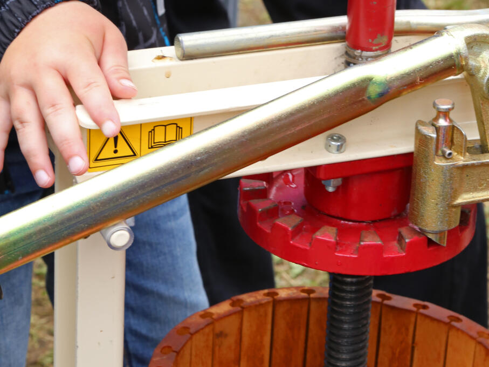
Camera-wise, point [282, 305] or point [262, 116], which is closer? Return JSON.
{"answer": "point [262, 116]"}
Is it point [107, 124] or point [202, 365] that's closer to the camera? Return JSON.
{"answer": "point [107, 124]"}
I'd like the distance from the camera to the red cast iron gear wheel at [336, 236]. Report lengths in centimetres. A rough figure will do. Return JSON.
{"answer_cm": 98}
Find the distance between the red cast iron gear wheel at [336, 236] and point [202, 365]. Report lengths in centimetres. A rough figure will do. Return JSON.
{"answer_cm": 19}
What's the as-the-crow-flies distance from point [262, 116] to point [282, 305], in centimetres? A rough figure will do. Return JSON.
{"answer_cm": 30}
